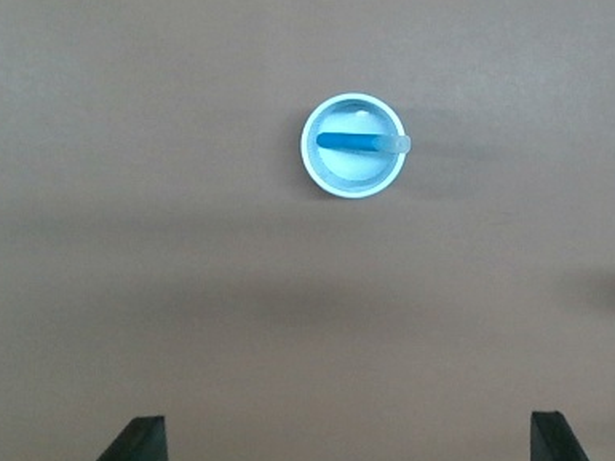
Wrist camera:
**Question:** is the blue cup at (x=315, y=160) further away than 0.9 m from cam
True or false?
**Answer:** false

**Question:** is the surface at (x=318, y=192) further away than 0.3 m from cam
True or false?
**Answer:** true

**Question:** is the surface at (x=288, y=99) further away than 0.27 m from cam
True or false?
**Answer:** true

**Question:** is the surface at (x=24, y=130) further away than 0.3 m from cam
True or false?
**Answer:** true

**Question:** is the surface at (x=170, y=372) further away than 1 m from cam
True or false?
**Answer:** false

**Question:** is the surface at (x=337, y=153) further away than 0.28 m from cam
True or false?
**Answer:** true

**Question:** What's the camera depth reading for the surface at (x=339, y=372)? Report lengths in m. A rough figure will do. Number only.
**Answer:** 0.66

**Question:** How far from the camera would you say the surface at (x=392, y=292) is? Report lengths in m. A rough figure will do. Number only.
**Answer:** 0.64

